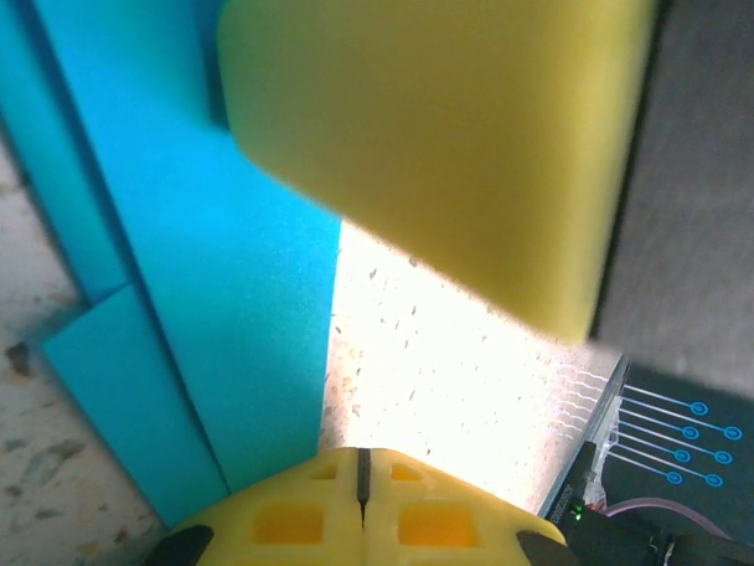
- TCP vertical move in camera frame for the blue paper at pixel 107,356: up
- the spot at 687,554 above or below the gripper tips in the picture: below
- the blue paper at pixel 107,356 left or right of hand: left
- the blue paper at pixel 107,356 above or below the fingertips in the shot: above
